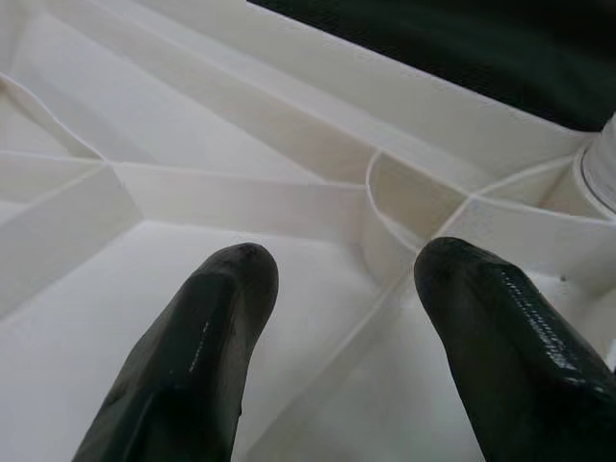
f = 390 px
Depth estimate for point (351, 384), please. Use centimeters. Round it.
Approx. 11 cm.
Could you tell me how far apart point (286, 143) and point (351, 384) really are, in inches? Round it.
Approx. 5 in.
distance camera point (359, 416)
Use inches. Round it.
Approx. 4 in.
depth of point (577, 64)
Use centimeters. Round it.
Approx. 21 cm.
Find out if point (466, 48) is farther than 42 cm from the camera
No.
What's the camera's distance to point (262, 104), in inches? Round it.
Approx. 8 in.
